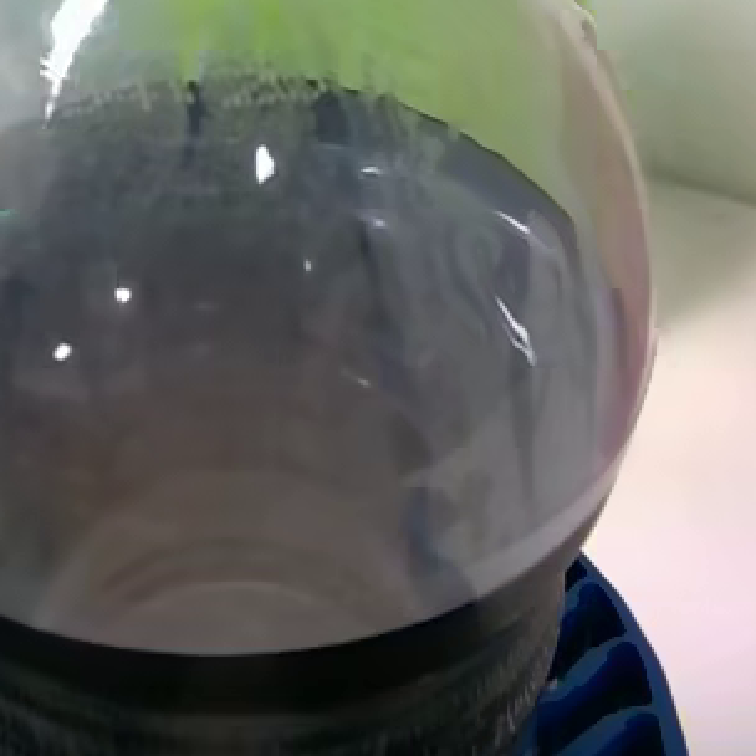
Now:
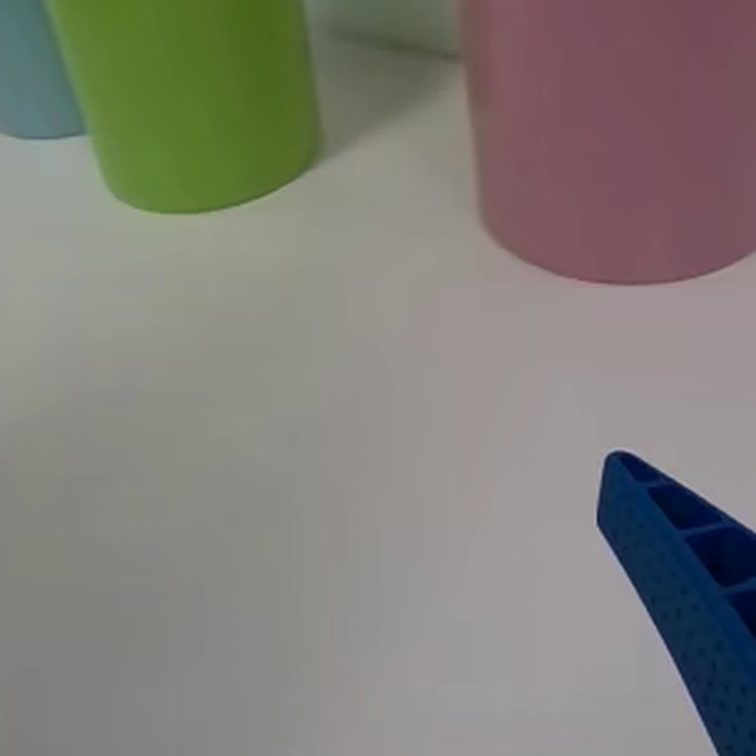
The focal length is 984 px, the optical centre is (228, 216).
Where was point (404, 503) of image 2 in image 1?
out of view
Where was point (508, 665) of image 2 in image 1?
out of view
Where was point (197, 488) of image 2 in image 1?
out of view
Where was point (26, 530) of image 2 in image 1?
out of view
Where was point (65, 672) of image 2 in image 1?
out of view
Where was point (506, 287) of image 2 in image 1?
out of view
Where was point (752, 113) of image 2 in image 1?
out of view
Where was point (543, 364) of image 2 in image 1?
out of view
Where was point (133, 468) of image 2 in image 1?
out of view
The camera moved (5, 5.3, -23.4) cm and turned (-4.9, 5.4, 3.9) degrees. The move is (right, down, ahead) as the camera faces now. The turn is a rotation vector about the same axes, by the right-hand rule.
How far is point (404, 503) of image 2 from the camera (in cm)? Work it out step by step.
In image 1: out of view, so can't triangulate
Estimated depth ≈ 39.4 cm
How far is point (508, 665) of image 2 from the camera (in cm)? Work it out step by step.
In image 1: out of view, so can't triangulate
Estimated depth ≈ 32.9 cm
